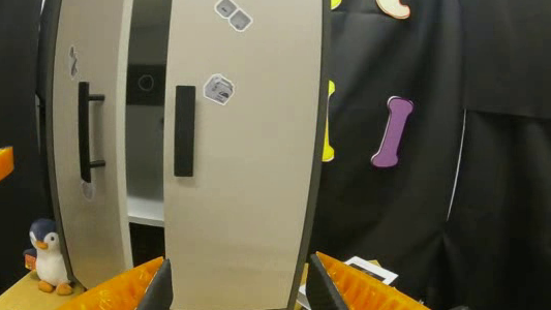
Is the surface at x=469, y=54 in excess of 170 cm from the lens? nope
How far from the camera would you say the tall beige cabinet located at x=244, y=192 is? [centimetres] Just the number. 49.8
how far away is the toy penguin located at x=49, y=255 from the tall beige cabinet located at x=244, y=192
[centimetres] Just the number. 57.0
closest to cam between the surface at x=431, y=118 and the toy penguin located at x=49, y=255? toy penguin located at x=49, y=255
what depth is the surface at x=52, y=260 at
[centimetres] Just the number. 59.4
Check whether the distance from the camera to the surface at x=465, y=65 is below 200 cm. yep
